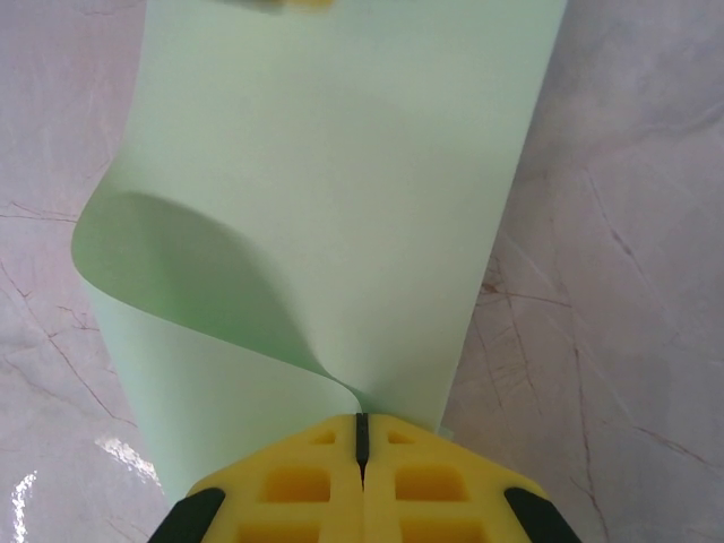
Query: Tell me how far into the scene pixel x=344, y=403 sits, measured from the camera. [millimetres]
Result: Depth: 96 mm.
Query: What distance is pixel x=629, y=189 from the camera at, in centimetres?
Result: 7.5 cm from the camera.
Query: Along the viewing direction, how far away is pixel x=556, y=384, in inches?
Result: Pixel x=556, y=384 sits about 3.2 in away.
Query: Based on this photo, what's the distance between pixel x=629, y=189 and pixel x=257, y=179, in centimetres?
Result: About 7.2 cm apart.
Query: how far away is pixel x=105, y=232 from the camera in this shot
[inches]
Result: Its depth is about 4.5 in.
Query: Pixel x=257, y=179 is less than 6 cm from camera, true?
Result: no
